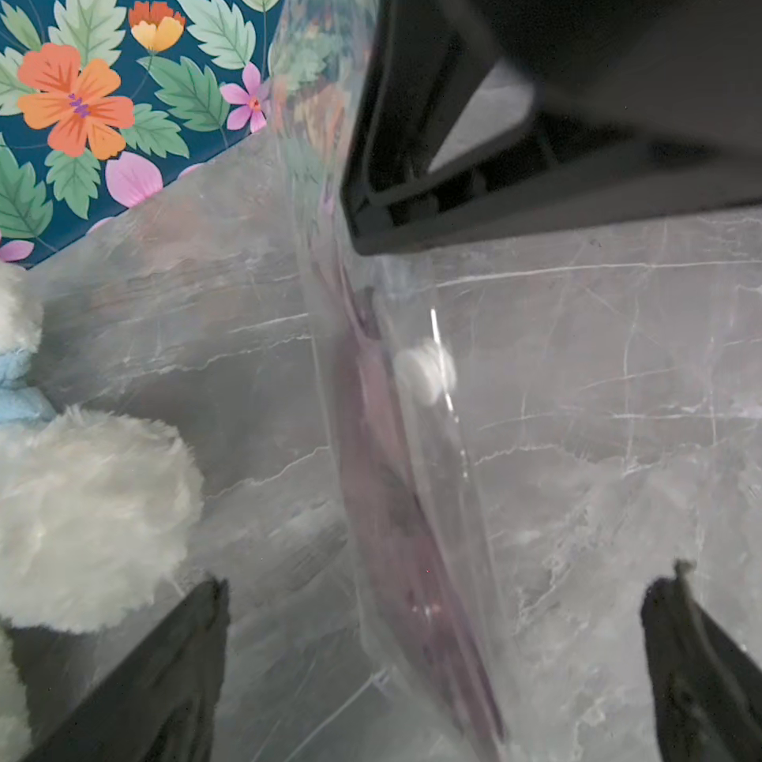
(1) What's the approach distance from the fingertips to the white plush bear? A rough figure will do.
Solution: 6cm
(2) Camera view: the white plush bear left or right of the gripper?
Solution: Left
